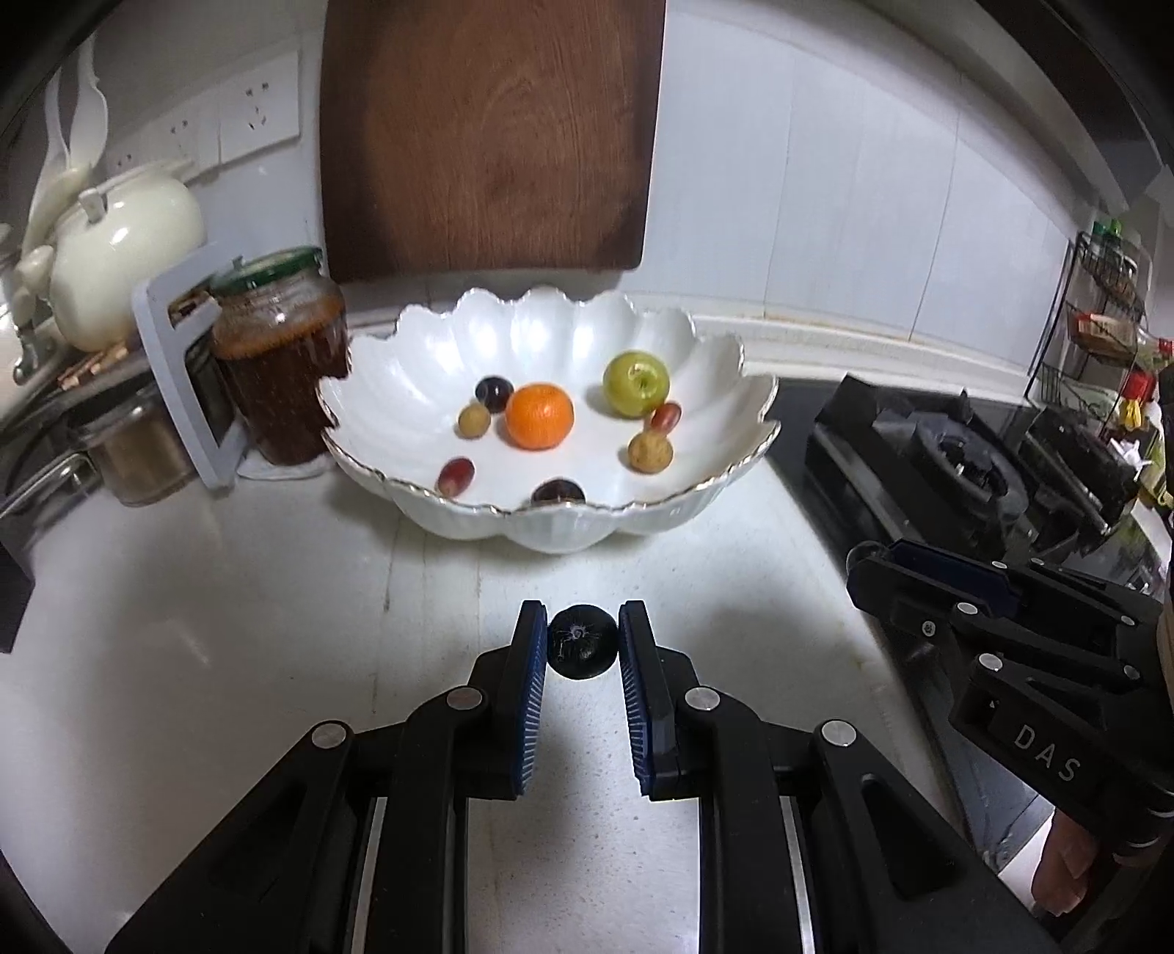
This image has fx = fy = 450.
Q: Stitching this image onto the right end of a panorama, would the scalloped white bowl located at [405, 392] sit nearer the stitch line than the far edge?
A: yes
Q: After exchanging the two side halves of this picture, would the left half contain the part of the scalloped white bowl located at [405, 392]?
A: no
